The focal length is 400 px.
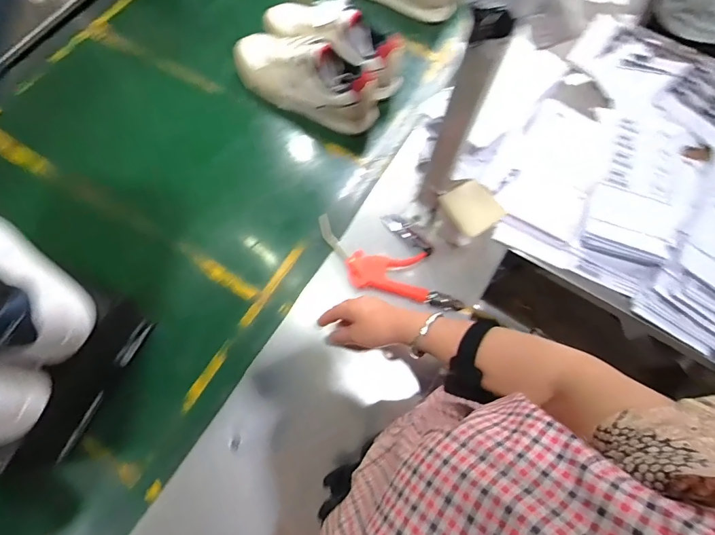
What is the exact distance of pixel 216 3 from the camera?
0.869m

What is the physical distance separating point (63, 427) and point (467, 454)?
564mm

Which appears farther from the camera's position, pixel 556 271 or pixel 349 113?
pixel 349 113

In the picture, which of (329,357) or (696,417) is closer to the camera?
(696,417)

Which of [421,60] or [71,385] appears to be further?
[421,60]

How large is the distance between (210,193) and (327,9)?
1.272ft

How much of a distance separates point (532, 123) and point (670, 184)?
0.248 m

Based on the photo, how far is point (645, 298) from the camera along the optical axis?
0.612m

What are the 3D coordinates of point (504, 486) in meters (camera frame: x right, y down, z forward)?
(0.082, 0.123, 0.222)

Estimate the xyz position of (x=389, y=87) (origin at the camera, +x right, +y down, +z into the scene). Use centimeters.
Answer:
(6.1, -33.9, 74.7)

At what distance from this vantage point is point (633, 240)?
62.9cm

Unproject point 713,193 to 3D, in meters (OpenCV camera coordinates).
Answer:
(0.585, -0.122, 0.652)

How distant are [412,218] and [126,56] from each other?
2.790ft

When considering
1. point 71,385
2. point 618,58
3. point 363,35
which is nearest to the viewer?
point 71,385

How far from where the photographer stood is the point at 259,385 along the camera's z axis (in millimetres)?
566

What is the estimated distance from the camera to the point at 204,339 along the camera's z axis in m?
0.673

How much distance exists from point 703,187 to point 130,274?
94.7cm

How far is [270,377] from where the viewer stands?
1.882ft

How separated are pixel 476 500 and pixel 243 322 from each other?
472 millimetres

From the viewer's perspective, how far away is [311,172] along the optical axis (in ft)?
2.429

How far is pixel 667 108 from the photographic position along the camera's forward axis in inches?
29.41

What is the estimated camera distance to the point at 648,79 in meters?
0.783

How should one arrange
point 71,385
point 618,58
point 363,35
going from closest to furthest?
point 71,385
point 363,35
point 618,58
